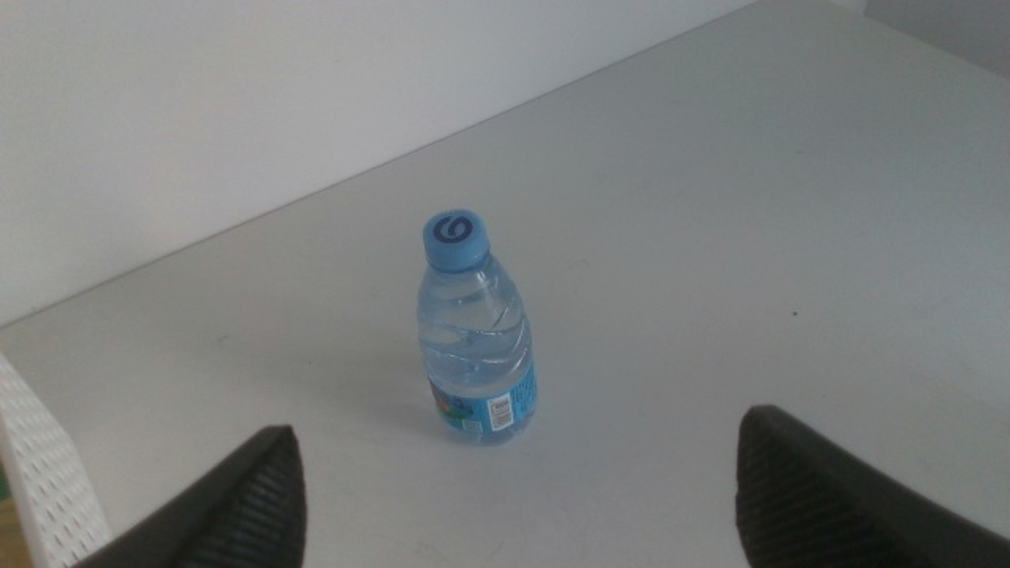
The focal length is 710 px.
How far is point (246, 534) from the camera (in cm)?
9.4
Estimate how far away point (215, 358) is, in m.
0.520
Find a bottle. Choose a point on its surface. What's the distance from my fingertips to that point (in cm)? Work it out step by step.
Where the fingertips would meet: at (529, 470), depth ≈ 11.9 cm
Bottle: at (475, 340), depth ≈ 38.2 cm
Ahead = object depth - fingertip depth = 38.2 - 11.9 = 26.3 cm
Right of the fingertips ≈ -2.0 cm
Down from the fingertips ≈ -0.1 cm
Straight-line distance = √(ahead² + right² + down²) = √(26.3² + (-2.0)² + (-0.1)²) = 26.4 cm
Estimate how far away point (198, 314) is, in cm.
55.3
